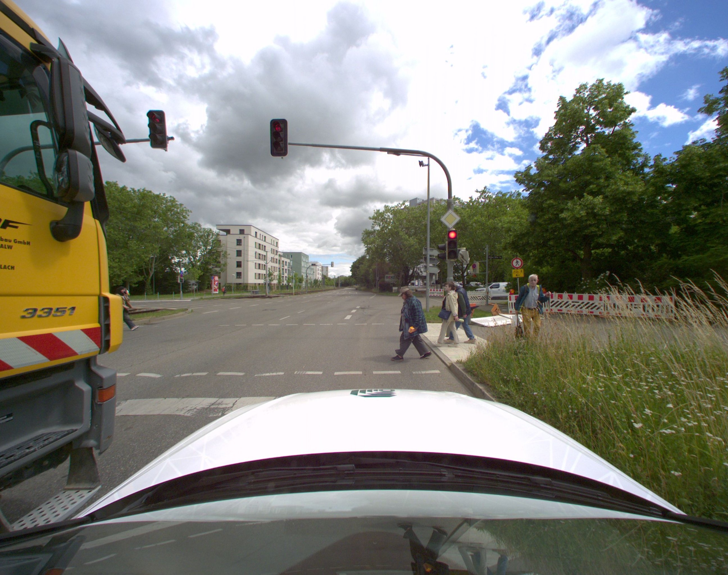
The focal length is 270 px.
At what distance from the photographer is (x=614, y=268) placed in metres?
15.8

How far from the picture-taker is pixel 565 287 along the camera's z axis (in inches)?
648

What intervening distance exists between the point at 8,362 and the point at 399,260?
49.9m

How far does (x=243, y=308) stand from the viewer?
782 inches

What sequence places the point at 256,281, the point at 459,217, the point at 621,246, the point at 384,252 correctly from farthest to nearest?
the point at 256,281 > the point at 384,252 > the point at 621,246 > the point at 459,217

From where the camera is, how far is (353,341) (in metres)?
7.67

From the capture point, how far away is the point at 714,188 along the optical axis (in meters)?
10.9

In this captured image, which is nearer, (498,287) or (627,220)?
(627,220)

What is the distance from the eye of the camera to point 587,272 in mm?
15200

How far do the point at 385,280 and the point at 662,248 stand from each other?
4413 centimetres

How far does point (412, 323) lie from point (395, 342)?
208cm

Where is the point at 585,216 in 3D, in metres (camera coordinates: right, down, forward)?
(9.60, -3.05, 12.07)

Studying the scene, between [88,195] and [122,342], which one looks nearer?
[88,195]

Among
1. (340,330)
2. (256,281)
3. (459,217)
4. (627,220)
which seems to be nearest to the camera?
(459,217)

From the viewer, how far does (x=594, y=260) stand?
15822mm

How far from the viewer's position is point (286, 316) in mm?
14030

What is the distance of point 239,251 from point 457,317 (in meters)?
75.2

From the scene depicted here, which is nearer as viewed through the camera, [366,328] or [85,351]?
[85,351]

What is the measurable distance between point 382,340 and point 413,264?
37105 millimetres

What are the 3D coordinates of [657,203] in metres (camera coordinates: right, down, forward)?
(13.15, -3.73, 12.43)

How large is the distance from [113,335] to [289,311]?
1563 centimetres

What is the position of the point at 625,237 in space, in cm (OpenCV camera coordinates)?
(1198, -223, 1274)

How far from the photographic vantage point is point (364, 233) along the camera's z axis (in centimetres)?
4399
